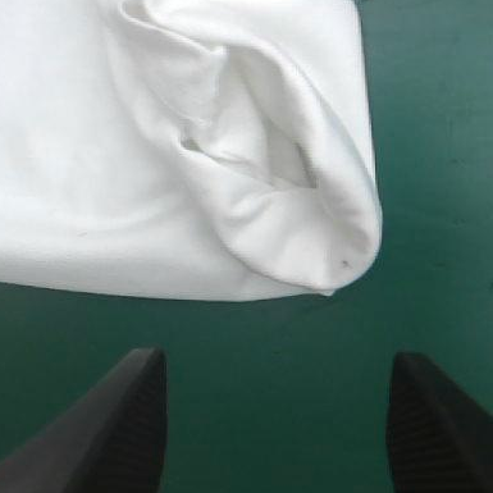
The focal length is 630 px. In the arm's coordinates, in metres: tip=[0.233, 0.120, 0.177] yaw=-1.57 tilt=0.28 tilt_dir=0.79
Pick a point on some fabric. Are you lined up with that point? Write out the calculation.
Fabric: pixel (136, 124)
Going straight down, the gripper lands at: (327, 288)
Offset right in the picture ≈ -0.060 m
Offset up in the picture ≈ 0.051 m
Picture right, in the arm's axes = (cos(yaw), sin(yaw)) = (cos(-1.57), sin(-1.57)) = (0.001, -1.000)
Picture up, in the arm's axes = (-sin(yaw), cos(yaw)) = (1.000, 0.001)
Move = offset right · picture right + offset up · picture up = -0.060 · (0.001, -1.000) + 0.051 · (1.000, 0.001) = (0.051, 0.060) m
New position = tip + move = (0.233, 0.120) + (0.051, 0.060) = (0.284, 0.180) m
Distance to move = √(0.051² + 0.060²) = 0.079 m
Lined up (within 0.02 m)? 0.079 ≥ 0.02, so no
